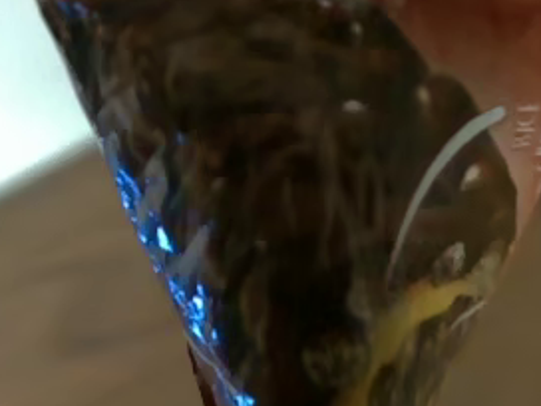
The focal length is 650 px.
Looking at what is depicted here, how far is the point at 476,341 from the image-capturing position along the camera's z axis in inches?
12.36

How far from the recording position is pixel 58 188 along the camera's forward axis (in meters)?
0.362

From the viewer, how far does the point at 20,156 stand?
35.0cm

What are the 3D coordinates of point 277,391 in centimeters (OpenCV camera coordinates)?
(0.1, 1.9, 6.3)

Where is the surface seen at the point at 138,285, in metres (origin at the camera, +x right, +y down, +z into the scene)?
(-0.068, 0.043, 0.341)

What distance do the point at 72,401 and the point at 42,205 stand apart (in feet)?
0.346

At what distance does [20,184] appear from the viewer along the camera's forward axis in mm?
365

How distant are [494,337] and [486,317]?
10 mm

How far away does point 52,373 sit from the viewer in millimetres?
331

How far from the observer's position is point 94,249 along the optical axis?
1.145 feet

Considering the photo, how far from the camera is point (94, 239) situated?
0.351m

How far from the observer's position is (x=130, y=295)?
0.339 metres
